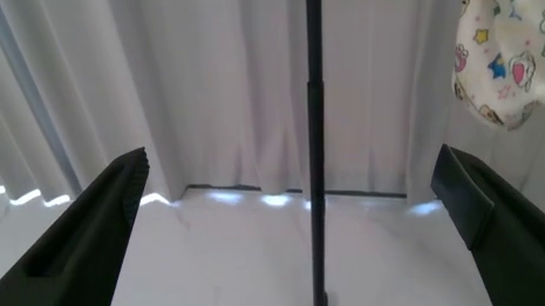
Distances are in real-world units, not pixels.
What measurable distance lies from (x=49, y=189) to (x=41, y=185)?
0.111 ft

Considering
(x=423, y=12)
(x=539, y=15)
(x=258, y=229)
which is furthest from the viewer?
(x=258, y=229)

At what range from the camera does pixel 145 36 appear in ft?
4.300

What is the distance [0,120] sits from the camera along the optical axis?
4.649 feet

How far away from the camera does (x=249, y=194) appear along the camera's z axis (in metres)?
1.589

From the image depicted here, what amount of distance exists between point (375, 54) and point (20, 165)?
1.458m

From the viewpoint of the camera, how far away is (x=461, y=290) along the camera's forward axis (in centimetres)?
113.8

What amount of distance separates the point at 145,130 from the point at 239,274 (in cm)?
62.8

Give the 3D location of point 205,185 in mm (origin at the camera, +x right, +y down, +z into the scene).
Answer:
(-290, 146, 1658)

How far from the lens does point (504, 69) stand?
612 millimetres

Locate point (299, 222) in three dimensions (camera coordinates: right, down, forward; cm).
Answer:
(10.2, 26.2, 143.2)

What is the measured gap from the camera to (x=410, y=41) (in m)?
1.216

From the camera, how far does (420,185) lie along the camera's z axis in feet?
4.728

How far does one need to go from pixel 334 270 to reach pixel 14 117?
1278 mm

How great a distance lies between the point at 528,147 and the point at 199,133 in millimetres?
1162

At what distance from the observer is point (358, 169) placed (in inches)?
59.12

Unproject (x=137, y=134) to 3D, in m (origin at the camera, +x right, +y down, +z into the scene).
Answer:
(-0.507, -0.069, 1.432)

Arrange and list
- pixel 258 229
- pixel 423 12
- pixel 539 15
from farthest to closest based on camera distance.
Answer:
1. pixel 258 229
2. pixel 423 12
3. pixel 539 15

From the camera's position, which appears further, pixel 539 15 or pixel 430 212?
pixel 430 212

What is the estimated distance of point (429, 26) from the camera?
1.156m

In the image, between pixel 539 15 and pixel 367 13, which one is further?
pixel 367 13

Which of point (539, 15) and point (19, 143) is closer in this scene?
point (539, 15)

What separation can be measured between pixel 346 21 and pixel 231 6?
1.188 feet
